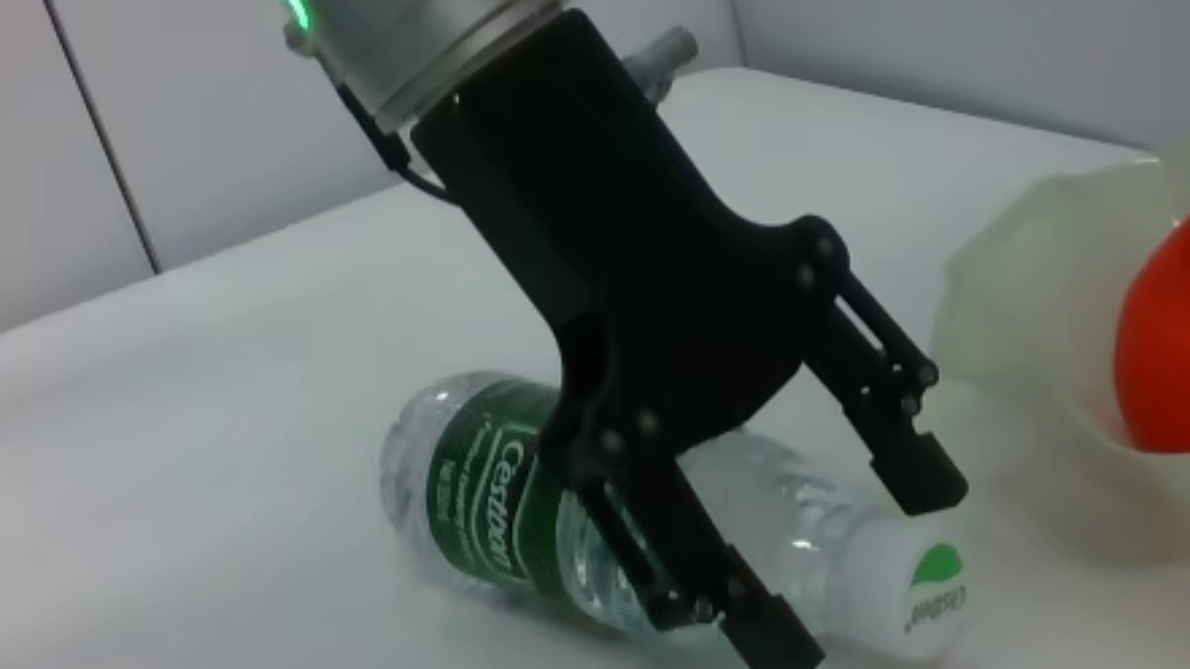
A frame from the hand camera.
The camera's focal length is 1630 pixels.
The width of the white cap seen at (897, 592) is 3cm.
